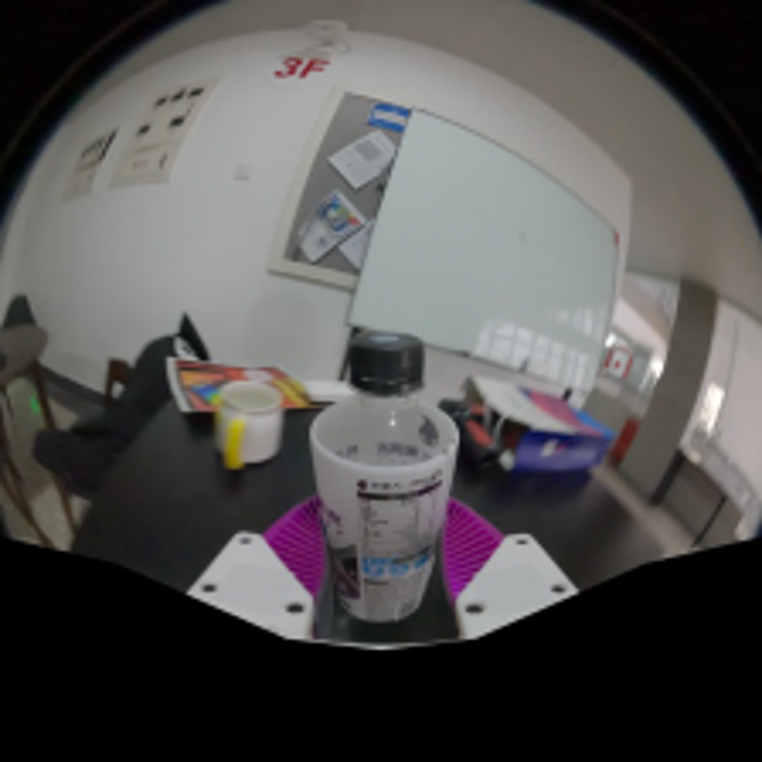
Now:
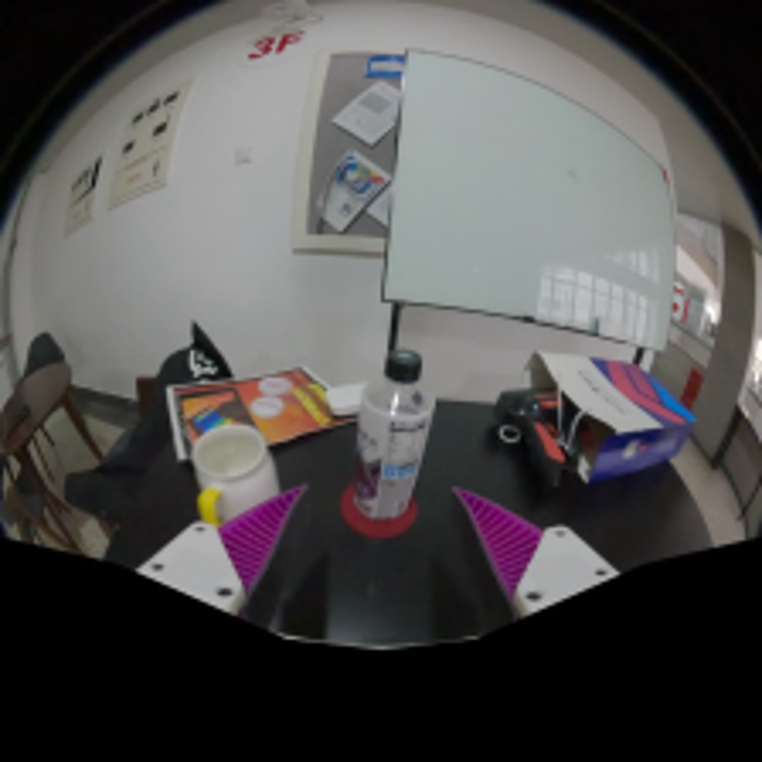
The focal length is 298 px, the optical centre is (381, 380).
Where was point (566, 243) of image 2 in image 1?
[506, 294]
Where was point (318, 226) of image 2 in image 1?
[293, 253]
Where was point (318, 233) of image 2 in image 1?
[292, 259]
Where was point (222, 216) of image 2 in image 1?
[212, 225]
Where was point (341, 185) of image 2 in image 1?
[322, 220]
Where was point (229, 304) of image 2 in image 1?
[200, 310]
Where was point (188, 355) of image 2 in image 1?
[175, 341]
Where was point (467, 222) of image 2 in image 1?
[426, 270]
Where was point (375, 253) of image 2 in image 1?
[340, 286]
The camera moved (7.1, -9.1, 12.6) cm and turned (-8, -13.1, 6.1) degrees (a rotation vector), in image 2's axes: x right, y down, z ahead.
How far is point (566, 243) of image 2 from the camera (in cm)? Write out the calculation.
Match in image 1: (506, 294)
Lens distortion: too large to triangulate
Estimated depth ≈ 67.8 cm
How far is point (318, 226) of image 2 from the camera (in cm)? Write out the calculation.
Match in image 1: (293, 253)
Lens distortion: too large to triangulate
Estimated depth ≈ 103.8 cm
